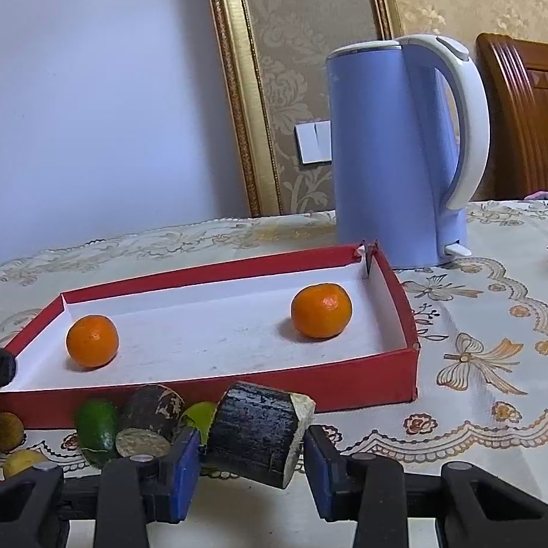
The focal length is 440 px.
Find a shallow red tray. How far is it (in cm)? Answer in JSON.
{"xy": [398, 293], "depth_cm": 29.7}
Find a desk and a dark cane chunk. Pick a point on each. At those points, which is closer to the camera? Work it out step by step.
Desk: pixel (521, 364), depth ≈ 24.7 cm
Dark cane chunk: pixel (257, 434), depth ≈ 12.8 cm
Compare the depths: 12.8 < 24.7
Closer: dark cane chunk
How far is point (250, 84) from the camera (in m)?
0.82
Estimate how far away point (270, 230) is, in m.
0.63
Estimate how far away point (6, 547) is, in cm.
5.5
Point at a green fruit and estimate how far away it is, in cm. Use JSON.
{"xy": [98, 423], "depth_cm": 23.5}
